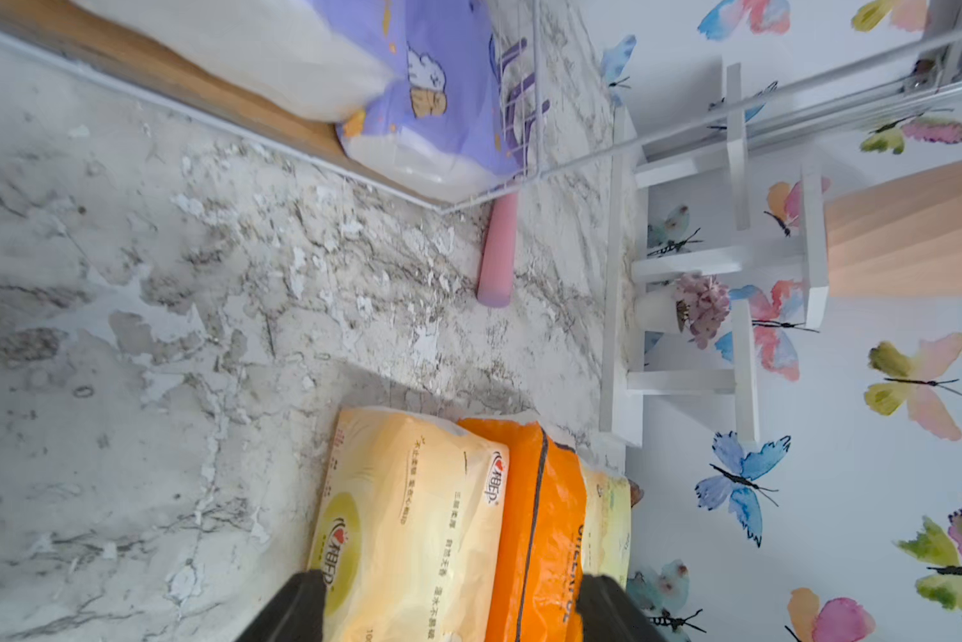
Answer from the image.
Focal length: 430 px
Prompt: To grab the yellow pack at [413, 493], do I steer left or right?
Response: left

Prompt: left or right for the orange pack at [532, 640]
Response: right

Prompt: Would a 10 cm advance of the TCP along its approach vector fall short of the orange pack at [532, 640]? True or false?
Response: false

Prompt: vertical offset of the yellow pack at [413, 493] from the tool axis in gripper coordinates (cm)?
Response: 5.4 cm down

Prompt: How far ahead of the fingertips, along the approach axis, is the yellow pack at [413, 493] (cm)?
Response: 8.4 cm

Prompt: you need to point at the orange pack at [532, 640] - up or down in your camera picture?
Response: down

